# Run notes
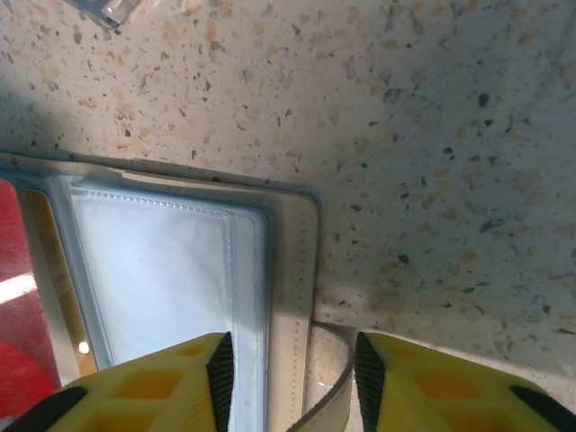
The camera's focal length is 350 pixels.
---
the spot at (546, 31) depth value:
6.3 centimeters
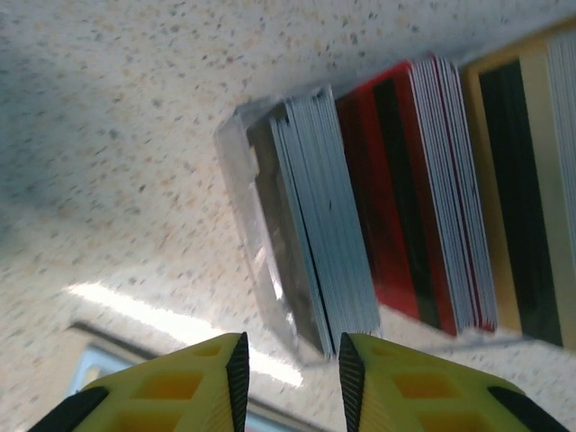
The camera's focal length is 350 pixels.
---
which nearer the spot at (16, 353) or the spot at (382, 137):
the spot at (382, 137)
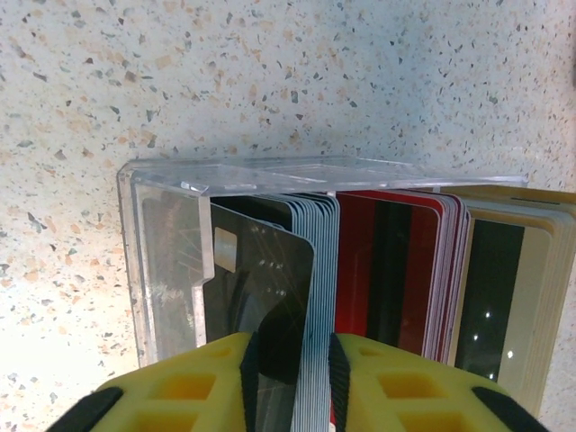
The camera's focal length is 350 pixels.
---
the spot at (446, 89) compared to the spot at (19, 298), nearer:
the spot at (19, 298)
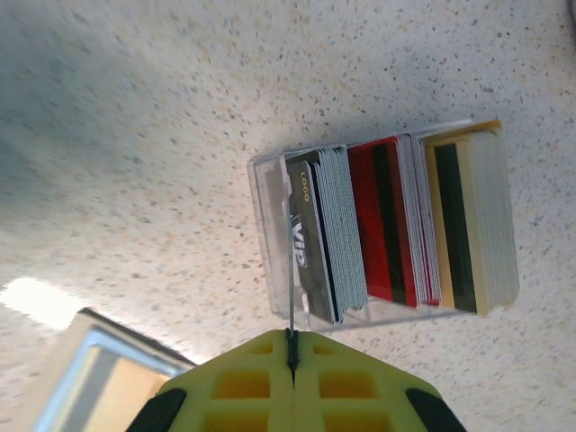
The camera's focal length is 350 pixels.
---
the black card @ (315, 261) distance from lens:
18.6 centimeters
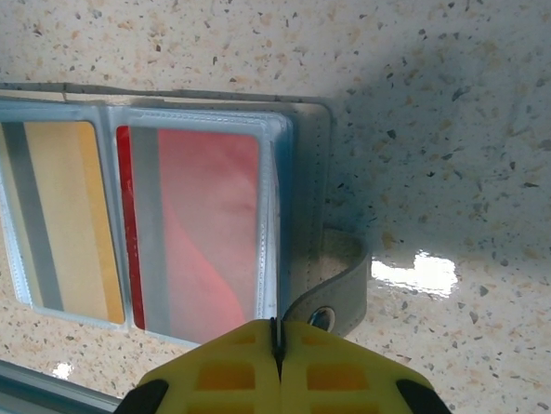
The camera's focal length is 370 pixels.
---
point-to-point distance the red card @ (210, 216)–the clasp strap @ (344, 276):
5.1 centimeters
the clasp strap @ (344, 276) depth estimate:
11.1 centimeters
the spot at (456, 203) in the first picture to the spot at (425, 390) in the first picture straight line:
4.1 centimeters
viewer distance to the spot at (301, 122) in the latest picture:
11.8 centimeters
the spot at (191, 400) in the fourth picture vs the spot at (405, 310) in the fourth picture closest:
the spot at (191, 400) in the fourth picture
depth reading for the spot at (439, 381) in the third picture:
6.5 centimeters
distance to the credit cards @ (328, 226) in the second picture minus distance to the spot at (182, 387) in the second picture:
4.6 centimeters
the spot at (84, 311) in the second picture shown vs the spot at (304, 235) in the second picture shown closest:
the spot at (304, 235) in the second picture shown
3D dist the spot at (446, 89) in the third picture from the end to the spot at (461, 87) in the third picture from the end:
1.0 centimeters
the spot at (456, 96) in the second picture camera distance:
10.2 centimeters
